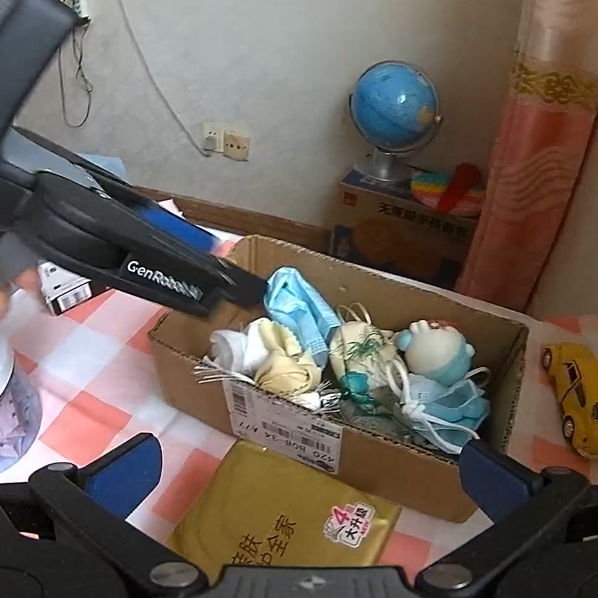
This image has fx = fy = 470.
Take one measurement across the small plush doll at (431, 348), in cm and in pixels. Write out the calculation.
Physical size: about 5.6 cm
Endpoints: (397, 335), (470, 363)
Size in the image = sqrt((470 - 397)^2 + (363 - 335)^2) = 78 px
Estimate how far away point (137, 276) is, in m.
0.15
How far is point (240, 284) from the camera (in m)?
0.19
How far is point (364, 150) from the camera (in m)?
1.19
